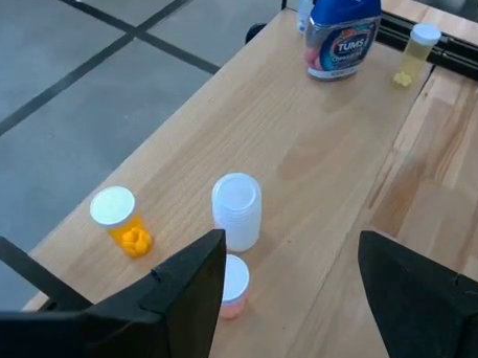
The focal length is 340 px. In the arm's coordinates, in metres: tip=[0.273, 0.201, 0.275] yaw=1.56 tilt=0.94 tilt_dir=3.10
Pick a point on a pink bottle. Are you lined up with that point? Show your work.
Pink bottle: pixel (232, 287)
Where the gripper would land if lowered straight down: (274, 334)
Error right in the image: about -0.026 m
Error up in the image: about 0.012 m
Image right, in the arm's axes = (cos(yaw), sin(yaw)) = (cos(1.56), sin(1.56)) = (0.011, 1.000)
Image up, in the arm's axes = (-sin(yaw), cos(yaw)) = (-1.000, 0.011)
Move = error right * image right + error up * image up = -0.026 * (0.011, 1.000) + 0.012 * (-1.000, 0.011) = (-0.012, -0.026) m
Goal = tip + move = (0.273, 0.201) + (-0.012, -0.026) = (0.261, 0.175) m
Length of the move = sqrt((-0.012)^2 + (-0.026)^2) = 0.029 m
Lined up (within 0.02 m)? 0.029 >= 0.02, so no
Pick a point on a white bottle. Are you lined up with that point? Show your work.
White bottle: pixel (235, 209)
Where the gripper would land if lowered straight down: (274, 334)
Error right in the image: about -0.027 m
Error up in the image: about 0.060 m
Image right, in the arm's axes = (cos(yaw), sin(yaw)) = (cos(1.56), sin(1.56)) = (0.011, 1.000)
Image up, in the arm's axes = (-sin(yaw), cos(yaw)) = (-1.000, 0.011)
Move = error right * image right + error up * image up = -0.027 * (0.011, 1.000) + 0.060 * (-1.000, 0.011) = (-0.060, -0.026) m
Goal = tip + move = (0.273, 0.201) + (-0.060, -0.026) = (0.213, 0.175) m
Length of the move = sqrt((-0.060)^2 + (-0.026)^2) = 0.065 m
Lined up (within 0.02 m)? 0.065 >= 0.02, so no
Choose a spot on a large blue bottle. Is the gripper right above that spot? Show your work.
Large blue bottle: pixel (343, 39)
Where the gripper would land if lowered straight down: (274, 334)
Error right in the image: about 0.064 m
Error up in the image: about 0.250 m
Image right, in the arm's axes = (cos(yaw), sin(yaw)) = (cos(1.56), sin(1.56)) = (0.011, 1.000)
Image up, in the arm's axes = (-sin(yaw), cos(yaw)) = (-1.000, 0.011)
Move = error right * image right + error up * image up = 0.064 * (0.011, 1.000) + 0.250 * (-1.000, 0.011) = (-0.249, 0.067) m
Goal = tip + move = (0.273, 0.201) + (-0.249, 0.067) = (0.024, 0.268) m
Length of the move = sqrt((-0.249)^2 + 0.067^2) = 0.258 m
Lined up (within 0.02 m)? 0.258 >= 0.02, so no
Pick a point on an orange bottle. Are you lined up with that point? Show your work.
Orange bottle: pixel (121, 219)
Where the gripper would land if lowered straight down: (274, 334)
Error right in the image: about -0.094 m
Error up in the image: about 0.051 m
Image right, in the arm's axes = (cos(yaw), sin(yaw)) = (cos(1.56), sin(1.56)) = (0.011, 1.000)
Image up, in the arm's axes = (-sin(yaw), cos(yaw)) = (-1.000, 0.011)
Move = error right * image right + error up * image up = -0.094 * (0.011, 1.000) + 0.051 * (-1.000, 0.011) = (-0.052, -0.093) m
Goal = tip + move = (0.273, 0.201) + (-0.052, -0.093) = (0.221, 0.108) m
Length of the move = sqrt((-0.052)^2 + (-0.093)^2) = 0.107 m
Lined up (within 0.02 m)? 0.107 >= 0.02, so no
